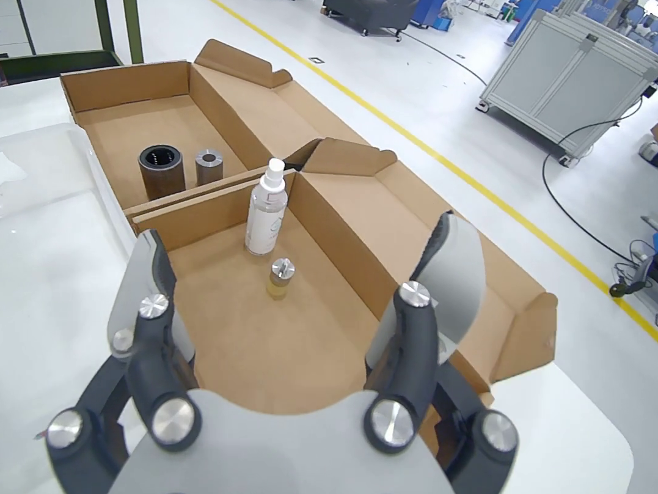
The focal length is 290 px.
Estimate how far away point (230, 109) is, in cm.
47.0
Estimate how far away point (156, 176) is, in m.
0.352
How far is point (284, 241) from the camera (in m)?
0.401
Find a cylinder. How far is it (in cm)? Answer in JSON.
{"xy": [160, 162], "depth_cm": 38.2}
